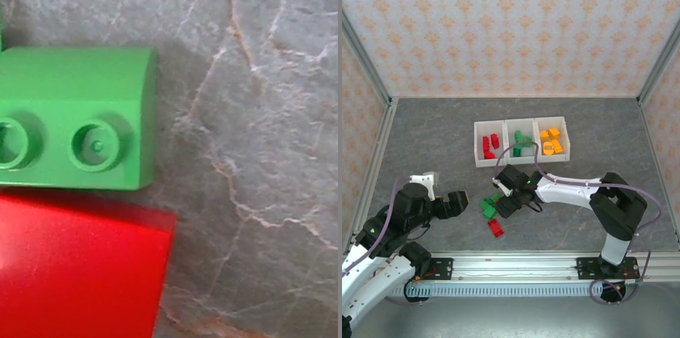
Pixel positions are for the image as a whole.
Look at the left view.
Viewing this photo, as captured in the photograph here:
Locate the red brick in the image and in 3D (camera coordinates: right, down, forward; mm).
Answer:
(58,292), at (-20, 22, 82)

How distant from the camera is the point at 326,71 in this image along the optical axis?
11.0 cm

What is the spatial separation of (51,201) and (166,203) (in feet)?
0.109

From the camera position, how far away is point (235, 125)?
4.37 inches

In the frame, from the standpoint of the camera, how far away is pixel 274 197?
4.35 inches

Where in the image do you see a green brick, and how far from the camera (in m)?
(65,118), 0.085 m

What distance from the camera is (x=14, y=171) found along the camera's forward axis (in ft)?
0.277

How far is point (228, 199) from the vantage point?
111mm

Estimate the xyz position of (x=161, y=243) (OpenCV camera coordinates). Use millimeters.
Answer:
(-1, 13, 81)

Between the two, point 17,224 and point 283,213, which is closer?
point 17,224

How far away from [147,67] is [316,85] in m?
0.041

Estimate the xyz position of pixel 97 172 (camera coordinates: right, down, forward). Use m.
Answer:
(-0.013, 0.001, 0.083)

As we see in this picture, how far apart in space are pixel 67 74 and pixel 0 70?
13 mm

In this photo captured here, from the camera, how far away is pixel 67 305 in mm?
82

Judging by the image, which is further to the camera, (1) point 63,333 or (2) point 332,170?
(2) point 332,170

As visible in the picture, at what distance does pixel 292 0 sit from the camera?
11.0 centimetres

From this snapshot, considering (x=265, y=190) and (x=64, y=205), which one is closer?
(x=64, y=205)

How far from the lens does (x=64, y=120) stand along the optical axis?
85mm

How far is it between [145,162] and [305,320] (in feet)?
0.186
